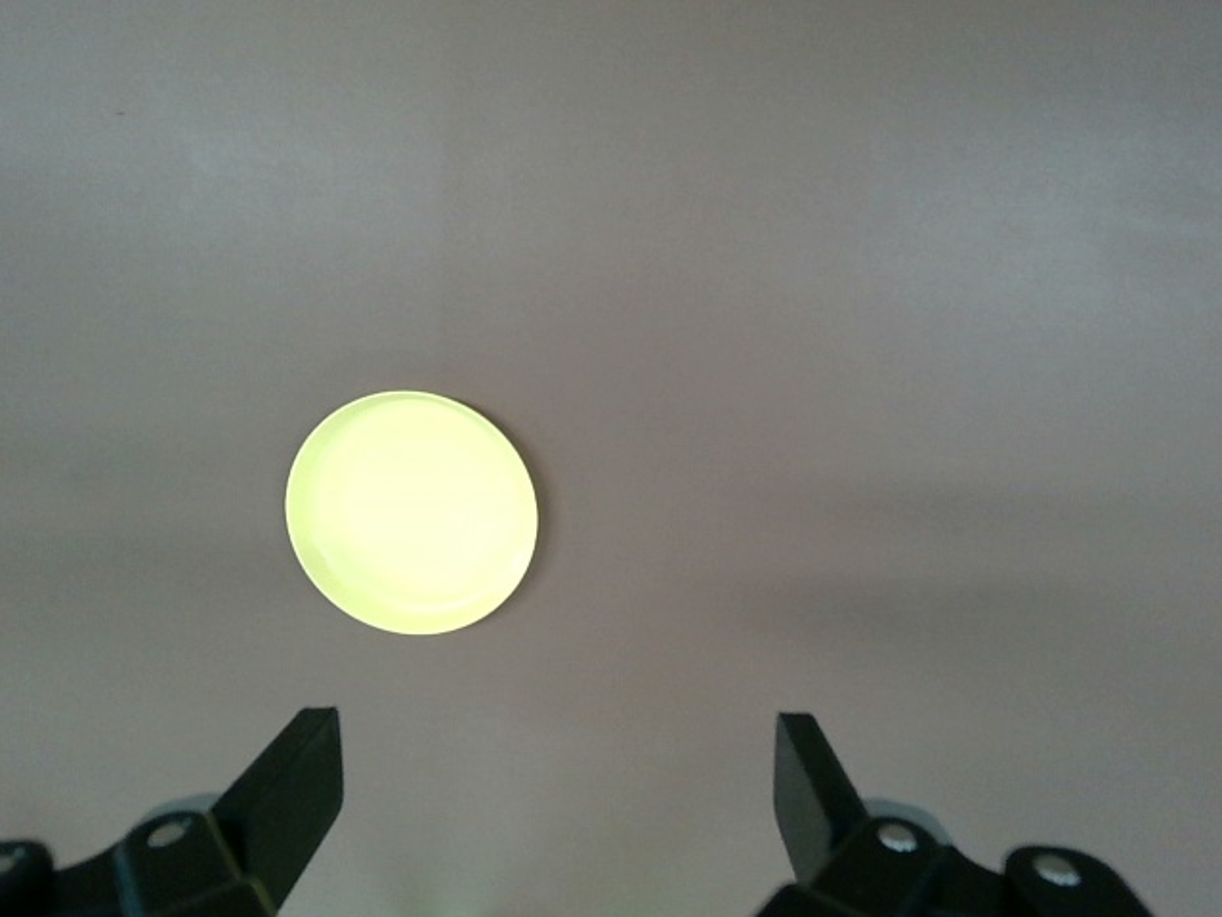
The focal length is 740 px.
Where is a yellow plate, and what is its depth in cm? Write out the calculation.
Pixel: (409, 501)
Edge pixels: (287, 512), (537, 512)
Size in the image = 537 − 287 = 250 px
Real size ≈ 18.5 cm
Depth = focal length × real size / size in the image = 740 × 18.5 / 250 = 54.8 cm
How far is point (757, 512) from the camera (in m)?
0.55
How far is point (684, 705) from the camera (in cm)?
58.5
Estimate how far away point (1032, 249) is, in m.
0.51
